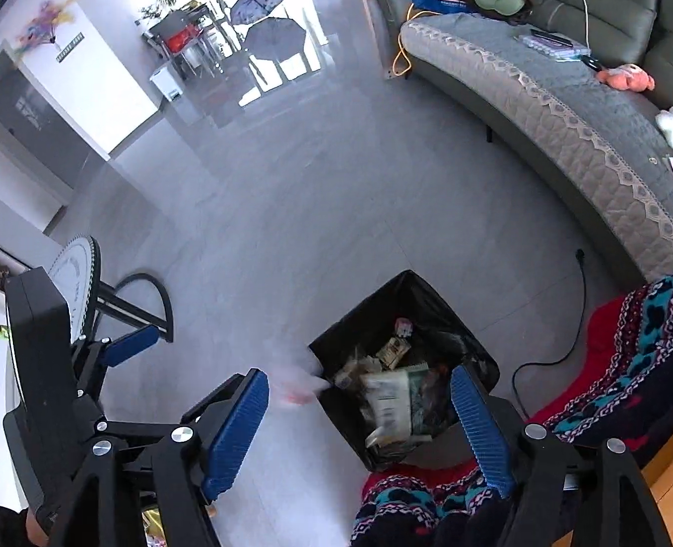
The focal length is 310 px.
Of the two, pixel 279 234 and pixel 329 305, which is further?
pixel 279 234

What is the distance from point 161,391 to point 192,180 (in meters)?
1.054

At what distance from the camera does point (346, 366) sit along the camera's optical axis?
70.0 centimetres

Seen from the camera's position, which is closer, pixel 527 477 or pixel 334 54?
pixel 527 477

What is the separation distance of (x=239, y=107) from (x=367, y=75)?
0.853 m

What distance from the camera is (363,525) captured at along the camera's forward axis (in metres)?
0.315

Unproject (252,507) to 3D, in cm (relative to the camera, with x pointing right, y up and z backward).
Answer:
(-26.4, -67.5, -68.3)

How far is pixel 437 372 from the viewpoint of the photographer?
666 mm

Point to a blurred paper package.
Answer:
(392, 406)

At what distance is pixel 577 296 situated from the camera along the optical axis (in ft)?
2.193

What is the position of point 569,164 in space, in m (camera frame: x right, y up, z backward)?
(0.548, 0.275, -0.545)

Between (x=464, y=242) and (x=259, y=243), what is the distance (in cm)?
69.7

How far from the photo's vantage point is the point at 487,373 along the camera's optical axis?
50.8 centimetres

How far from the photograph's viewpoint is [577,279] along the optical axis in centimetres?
68.6

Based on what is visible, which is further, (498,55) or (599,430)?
(498,55)

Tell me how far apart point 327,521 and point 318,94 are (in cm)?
183.4

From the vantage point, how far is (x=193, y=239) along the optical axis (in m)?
1.226

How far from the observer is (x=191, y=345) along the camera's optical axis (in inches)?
38.80
